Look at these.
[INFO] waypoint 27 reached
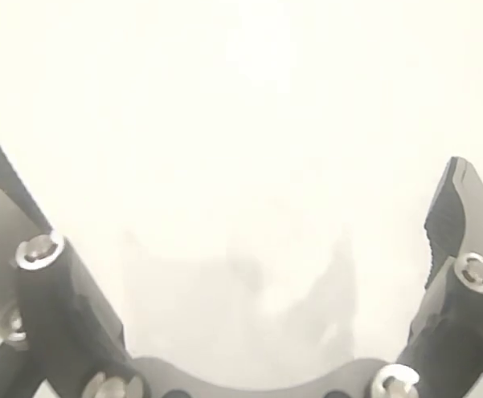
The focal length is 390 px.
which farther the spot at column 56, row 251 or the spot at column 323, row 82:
spot at column 323, row 82
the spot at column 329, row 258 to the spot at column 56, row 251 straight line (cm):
16.7
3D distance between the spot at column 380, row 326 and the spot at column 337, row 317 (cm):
2.3
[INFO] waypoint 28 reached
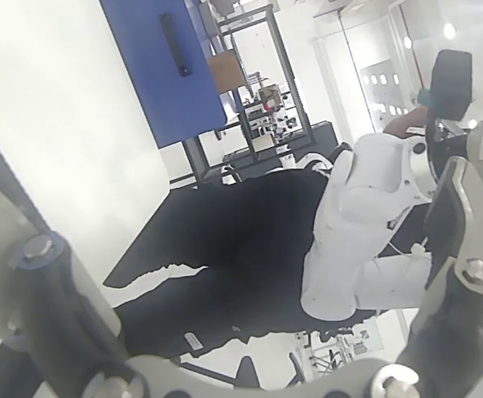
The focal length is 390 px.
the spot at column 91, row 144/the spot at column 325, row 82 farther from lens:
spot at column 325, row 82
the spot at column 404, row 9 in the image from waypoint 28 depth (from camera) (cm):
680.9
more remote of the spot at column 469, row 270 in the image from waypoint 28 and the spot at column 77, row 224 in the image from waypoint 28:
spot at column 77, row 224 in the image from waypoint 28
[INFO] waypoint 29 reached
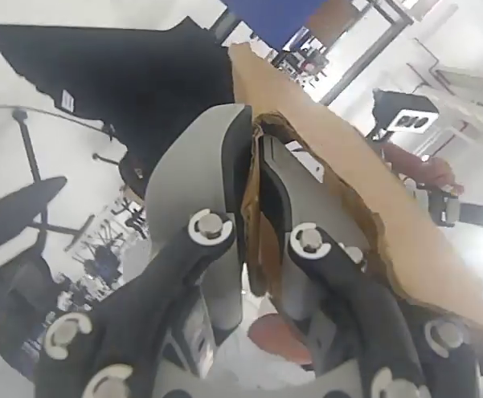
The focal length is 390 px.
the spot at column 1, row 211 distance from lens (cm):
158.5
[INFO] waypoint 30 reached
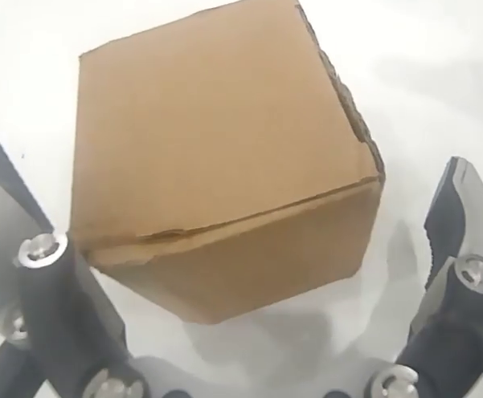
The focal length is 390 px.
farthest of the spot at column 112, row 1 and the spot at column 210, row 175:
spot at column 112, row 1
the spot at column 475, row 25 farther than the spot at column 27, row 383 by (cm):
12.2
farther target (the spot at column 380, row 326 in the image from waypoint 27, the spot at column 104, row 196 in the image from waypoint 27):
spot at column 104, row 196 in the image from waypoint 27
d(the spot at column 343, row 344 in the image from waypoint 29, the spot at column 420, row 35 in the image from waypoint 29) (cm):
775.8
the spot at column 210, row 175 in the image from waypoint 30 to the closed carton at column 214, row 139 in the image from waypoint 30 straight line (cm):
1.1
